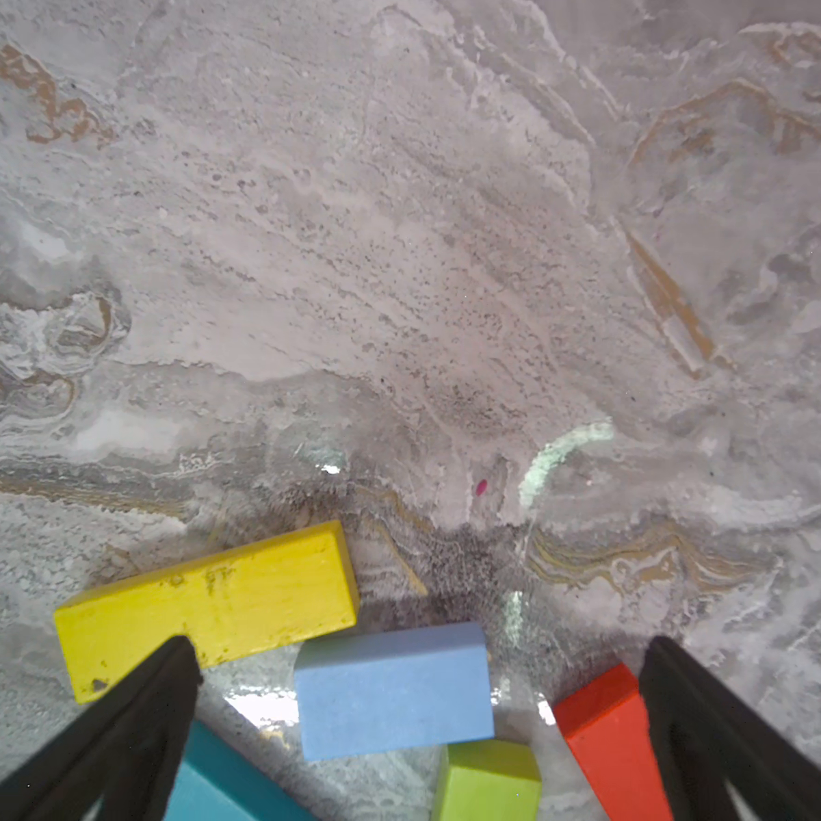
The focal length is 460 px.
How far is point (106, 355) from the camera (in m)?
0.15
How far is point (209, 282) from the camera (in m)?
0.15
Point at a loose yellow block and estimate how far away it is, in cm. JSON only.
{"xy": [208, 607], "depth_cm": 14.1}
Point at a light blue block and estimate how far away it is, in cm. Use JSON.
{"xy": [393, 690], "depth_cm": 14.3}
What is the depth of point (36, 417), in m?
0.15
